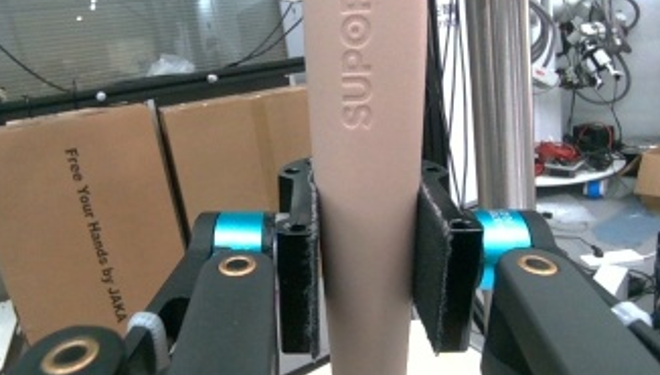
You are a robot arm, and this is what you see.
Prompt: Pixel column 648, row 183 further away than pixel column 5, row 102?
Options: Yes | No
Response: Yes

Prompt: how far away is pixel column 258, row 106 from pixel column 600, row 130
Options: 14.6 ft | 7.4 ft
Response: 7.4 ft

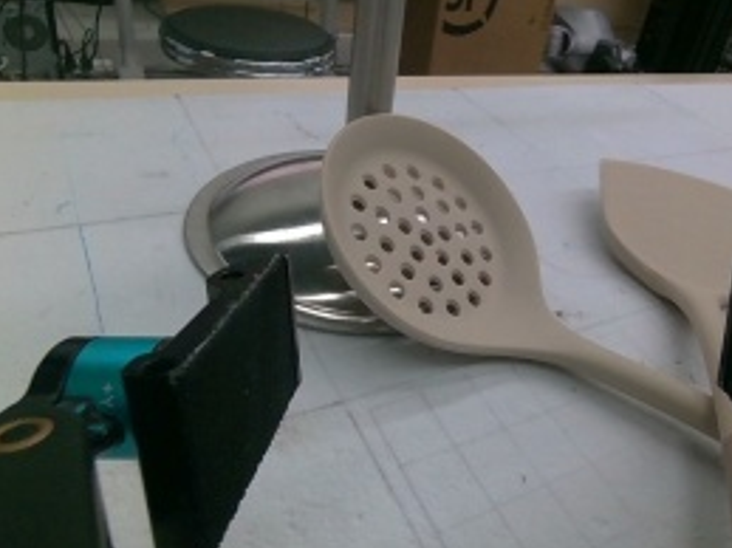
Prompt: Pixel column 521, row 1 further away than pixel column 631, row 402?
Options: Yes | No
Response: Yes

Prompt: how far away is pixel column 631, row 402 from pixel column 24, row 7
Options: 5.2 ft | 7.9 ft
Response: 5.2 ft

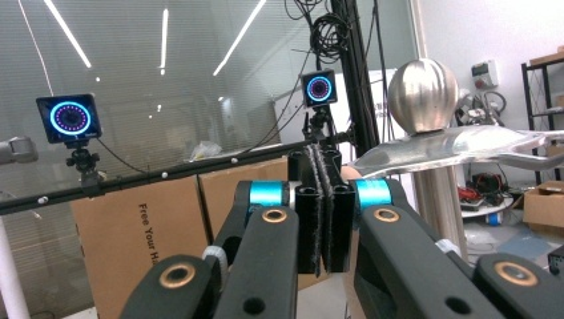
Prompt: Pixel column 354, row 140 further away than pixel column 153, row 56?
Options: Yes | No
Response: No

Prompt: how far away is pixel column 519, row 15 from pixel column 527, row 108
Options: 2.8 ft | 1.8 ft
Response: 2.8 ft

